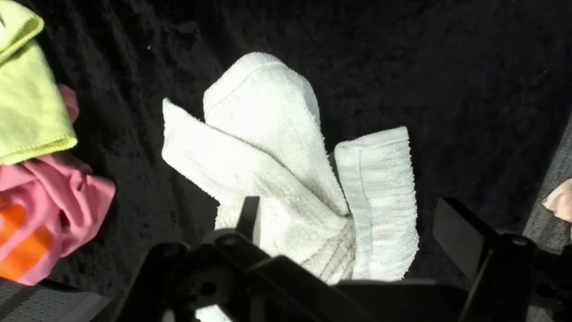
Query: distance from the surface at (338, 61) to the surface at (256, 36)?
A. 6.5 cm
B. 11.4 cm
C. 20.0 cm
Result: A
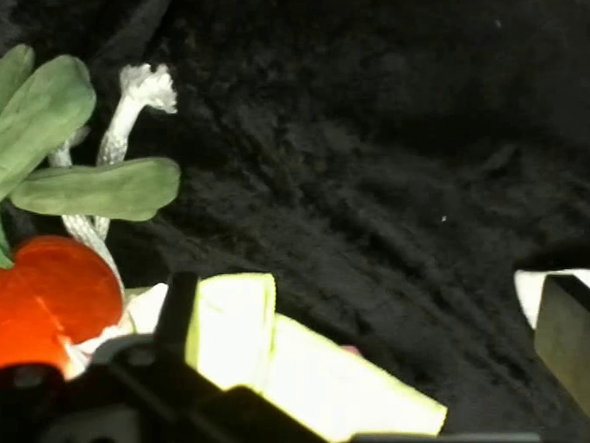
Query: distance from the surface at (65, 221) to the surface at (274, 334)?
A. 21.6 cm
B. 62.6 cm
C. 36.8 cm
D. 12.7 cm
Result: D
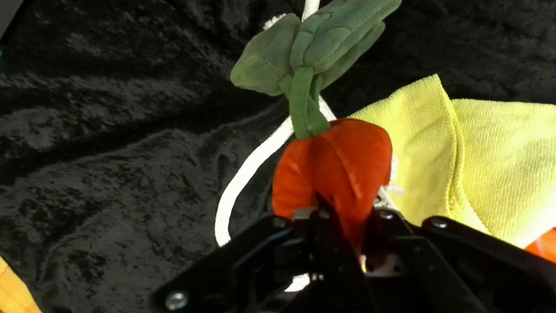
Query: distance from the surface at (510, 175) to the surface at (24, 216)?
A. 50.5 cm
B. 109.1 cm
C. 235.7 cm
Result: A
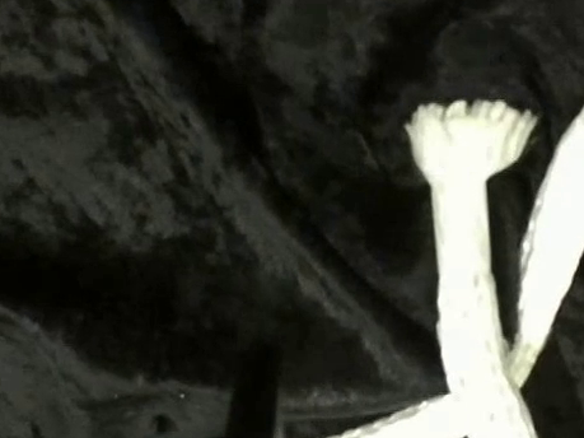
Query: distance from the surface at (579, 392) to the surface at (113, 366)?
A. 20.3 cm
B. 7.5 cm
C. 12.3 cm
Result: C
